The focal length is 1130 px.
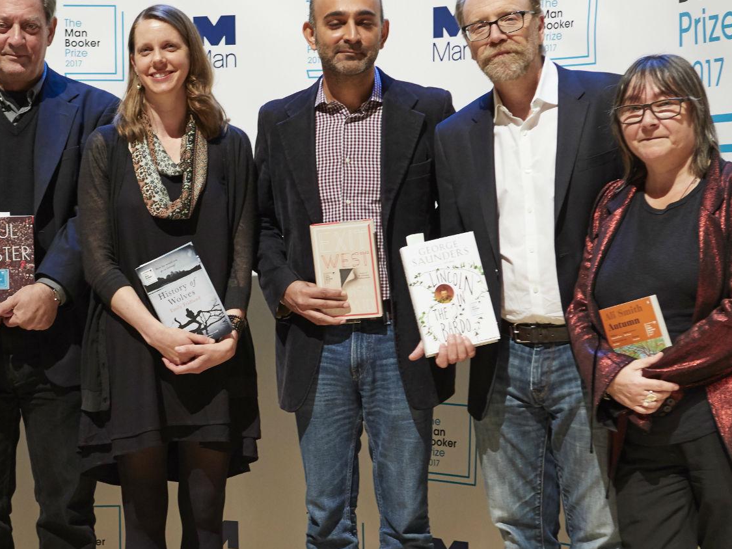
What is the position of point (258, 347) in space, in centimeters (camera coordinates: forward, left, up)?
(425, 41, -27)

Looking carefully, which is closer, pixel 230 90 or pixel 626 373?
pixel 626 373

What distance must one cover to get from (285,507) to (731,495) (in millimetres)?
1867

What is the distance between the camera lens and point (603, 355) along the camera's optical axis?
2.89m

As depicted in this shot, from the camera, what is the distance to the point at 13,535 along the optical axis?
389cm

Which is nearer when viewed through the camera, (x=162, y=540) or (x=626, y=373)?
(x=626, y=373)

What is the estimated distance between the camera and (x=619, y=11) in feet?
12.2

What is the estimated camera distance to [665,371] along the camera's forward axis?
276cm

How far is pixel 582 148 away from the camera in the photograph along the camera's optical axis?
10.2ft

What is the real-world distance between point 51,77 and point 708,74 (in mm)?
1987

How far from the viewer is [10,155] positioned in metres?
3.43

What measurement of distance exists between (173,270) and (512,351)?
0.98 meters

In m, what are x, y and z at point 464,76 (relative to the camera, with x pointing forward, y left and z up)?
(4.04, -0.34, 0.69)

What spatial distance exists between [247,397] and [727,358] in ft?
4.37

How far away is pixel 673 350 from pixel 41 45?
2080 millimetres

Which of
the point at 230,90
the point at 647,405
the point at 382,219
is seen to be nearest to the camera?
the point at 647,405

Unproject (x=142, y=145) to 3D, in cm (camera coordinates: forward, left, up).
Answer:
(324, 64, 37)

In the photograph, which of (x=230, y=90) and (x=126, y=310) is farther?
(x=230, y=90)

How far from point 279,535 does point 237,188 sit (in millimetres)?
1505

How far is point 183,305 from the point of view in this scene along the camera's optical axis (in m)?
3.16

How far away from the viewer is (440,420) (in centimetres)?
408

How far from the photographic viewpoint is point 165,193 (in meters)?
3.19

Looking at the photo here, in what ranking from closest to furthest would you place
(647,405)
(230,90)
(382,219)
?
(647,405)
(382,219)
(230,90)
